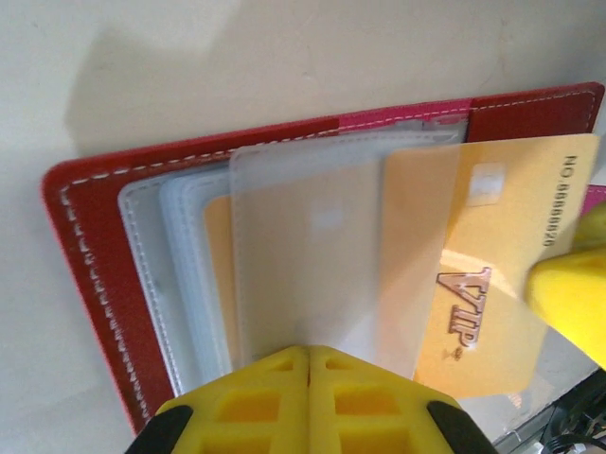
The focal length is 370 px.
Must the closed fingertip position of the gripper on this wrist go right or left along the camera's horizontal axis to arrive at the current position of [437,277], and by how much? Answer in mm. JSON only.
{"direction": "right", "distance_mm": 34}

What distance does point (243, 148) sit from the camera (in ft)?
0.23

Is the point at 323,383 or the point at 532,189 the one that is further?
the point at 532,189

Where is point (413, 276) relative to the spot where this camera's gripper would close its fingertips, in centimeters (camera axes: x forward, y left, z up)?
(0.1, -2.6, 2.2)

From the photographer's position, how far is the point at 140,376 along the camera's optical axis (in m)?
0.08

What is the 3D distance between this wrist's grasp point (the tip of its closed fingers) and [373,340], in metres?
0.02

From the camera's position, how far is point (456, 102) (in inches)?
3.87

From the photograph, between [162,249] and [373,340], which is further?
[373,340]

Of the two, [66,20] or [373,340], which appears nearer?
[66,20]

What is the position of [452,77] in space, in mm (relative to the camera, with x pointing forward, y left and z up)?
(98, -39, 39)

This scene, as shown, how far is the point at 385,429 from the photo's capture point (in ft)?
0.19

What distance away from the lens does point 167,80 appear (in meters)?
0.07

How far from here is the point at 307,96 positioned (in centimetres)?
7.9

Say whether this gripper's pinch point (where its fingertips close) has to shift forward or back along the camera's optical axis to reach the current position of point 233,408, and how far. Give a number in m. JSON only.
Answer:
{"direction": "back", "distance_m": 0.024}

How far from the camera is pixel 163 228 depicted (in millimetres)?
66

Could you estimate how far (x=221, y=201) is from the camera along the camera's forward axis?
6.5cm

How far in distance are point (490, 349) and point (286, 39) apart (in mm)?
104

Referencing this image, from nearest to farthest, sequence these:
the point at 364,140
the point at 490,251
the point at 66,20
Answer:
the point at 66,20
the point at 364,140
the point at 490,251

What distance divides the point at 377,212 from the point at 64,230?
0.06 metres

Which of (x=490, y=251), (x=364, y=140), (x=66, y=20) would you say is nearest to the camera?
(x=66, y=20)

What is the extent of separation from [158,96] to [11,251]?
0.120 ft

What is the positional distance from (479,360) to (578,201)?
2.14 inches

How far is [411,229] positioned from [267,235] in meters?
0.04

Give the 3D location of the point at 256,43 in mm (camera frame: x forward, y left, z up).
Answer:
(70, 9, 35)

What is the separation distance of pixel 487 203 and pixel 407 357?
0.05 metres

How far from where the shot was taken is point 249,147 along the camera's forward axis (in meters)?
0.07

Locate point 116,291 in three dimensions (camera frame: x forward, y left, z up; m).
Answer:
(0.068, 0.034, -0.012)
